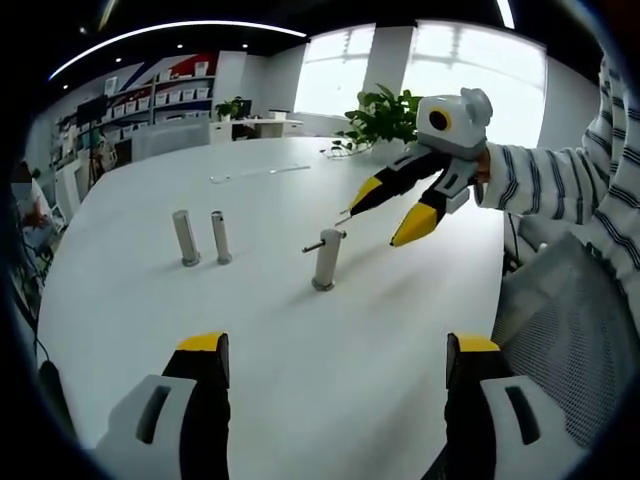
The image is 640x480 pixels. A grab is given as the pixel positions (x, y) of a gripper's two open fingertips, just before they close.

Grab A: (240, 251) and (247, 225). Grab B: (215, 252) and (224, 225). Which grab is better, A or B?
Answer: B

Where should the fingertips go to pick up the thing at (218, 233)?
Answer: [[211, 249], [228, 227]]

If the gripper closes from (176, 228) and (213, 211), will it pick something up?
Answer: No

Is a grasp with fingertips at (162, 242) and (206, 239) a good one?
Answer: Yes

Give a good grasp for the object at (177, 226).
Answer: [[169, 242], [201, 232]]

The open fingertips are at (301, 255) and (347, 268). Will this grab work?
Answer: Yes

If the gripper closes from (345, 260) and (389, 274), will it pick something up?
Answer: No

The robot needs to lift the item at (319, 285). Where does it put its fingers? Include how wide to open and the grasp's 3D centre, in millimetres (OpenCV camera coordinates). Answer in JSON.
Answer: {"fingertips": [[307, 244], [349, 276]], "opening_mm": 61, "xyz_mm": [-6, 15, 210]}

